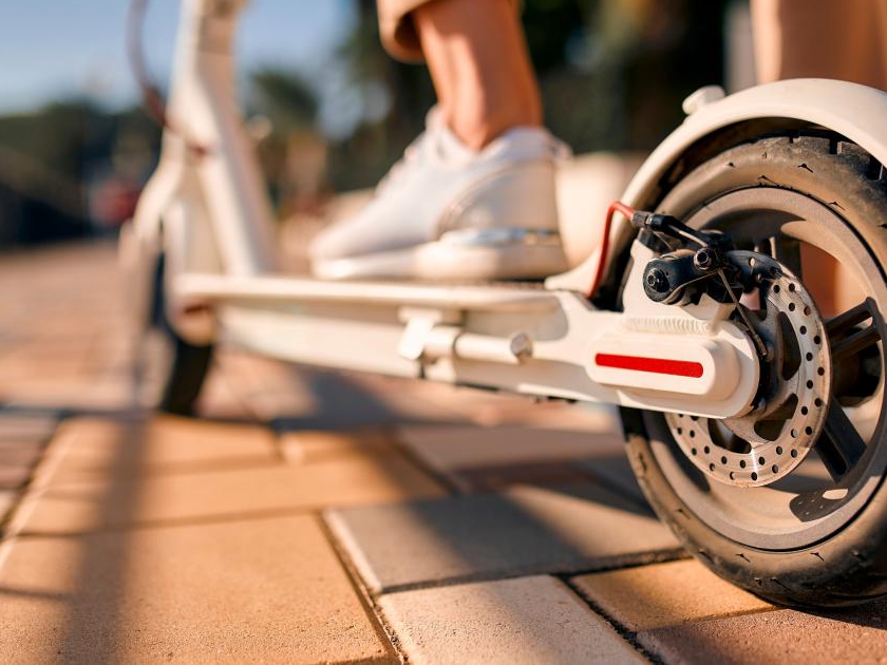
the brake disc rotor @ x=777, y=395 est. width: 4 inches
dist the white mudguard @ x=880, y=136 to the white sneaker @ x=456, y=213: 13 inches
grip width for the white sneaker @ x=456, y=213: 4 inches
